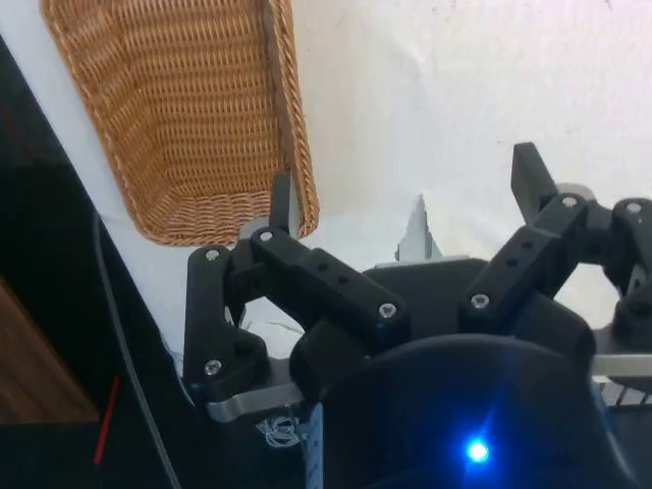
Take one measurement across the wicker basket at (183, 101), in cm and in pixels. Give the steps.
Real span ≈ 18.7 cm
Opposite edges: (94, 129), (299, 100)
Apparent span = √((299 − 94)² + (129 − 100)²) = 207 px
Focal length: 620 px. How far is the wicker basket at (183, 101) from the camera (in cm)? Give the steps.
Distance = focal length × real span / apparent span = 620 × 18.7 / 207 = 56.0 cm
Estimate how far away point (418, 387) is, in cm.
11.2
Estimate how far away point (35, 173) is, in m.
1.561
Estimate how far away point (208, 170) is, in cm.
65.1
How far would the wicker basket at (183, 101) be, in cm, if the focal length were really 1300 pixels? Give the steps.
Distance = focal length × real span / apparent span = 1300 × 18.7 / 207 = 117.4 cm
